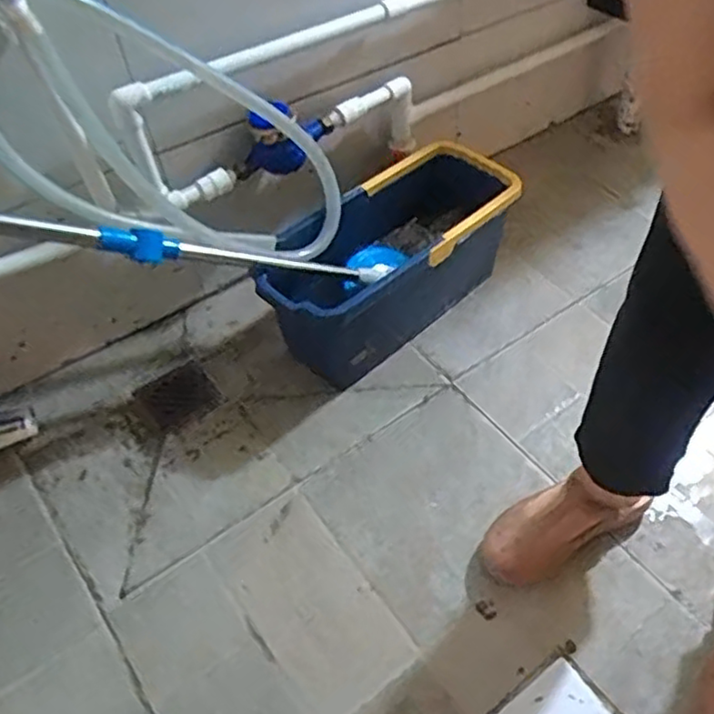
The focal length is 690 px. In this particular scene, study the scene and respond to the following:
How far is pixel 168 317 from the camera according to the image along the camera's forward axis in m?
1.22

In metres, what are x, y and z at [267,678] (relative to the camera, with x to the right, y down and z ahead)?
(-0.104, 0.384, 0.845)

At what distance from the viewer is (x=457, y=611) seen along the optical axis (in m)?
0.87

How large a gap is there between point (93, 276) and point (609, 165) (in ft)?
3.74

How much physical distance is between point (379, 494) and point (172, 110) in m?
0.61

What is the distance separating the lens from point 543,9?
1.26 meters

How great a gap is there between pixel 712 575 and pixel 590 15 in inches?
43.33

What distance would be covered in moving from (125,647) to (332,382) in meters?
0.47

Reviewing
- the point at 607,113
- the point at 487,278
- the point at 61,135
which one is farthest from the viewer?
the point at 607,113

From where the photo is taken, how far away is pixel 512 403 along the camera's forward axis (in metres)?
1.07

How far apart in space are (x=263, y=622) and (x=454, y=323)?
57.0 centimetres

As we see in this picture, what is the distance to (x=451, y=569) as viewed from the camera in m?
0.90

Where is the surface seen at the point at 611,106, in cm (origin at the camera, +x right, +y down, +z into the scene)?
(58.9, -57.9, 153.4)

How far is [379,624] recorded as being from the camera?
0.87 meters

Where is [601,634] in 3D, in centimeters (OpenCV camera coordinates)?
(30.5, 34.6, 83.5)

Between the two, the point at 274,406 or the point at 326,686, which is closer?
the point at 326,686

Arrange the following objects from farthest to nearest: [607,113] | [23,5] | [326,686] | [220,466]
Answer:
1. [607,113]
2. [220,466]
3. [326,686]
4. [23,5]

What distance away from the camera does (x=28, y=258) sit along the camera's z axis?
0.98 meters

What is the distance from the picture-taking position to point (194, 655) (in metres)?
0.87

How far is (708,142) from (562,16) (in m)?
1.20

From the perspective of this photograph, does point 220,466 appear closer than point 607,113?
Yes

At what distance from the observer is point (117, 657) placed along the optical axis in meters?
0.87
